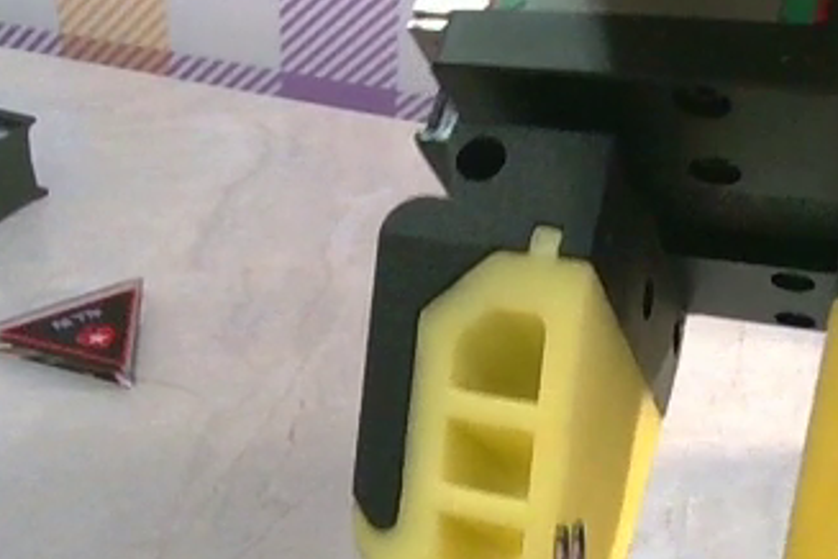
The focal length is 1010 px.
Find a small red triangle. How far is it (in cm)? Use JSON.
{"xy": [83, 334], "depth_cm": 40.9}
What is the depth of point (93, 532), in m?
0.33
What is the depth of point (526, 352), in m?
0.12
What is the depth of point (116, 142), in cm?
57.4
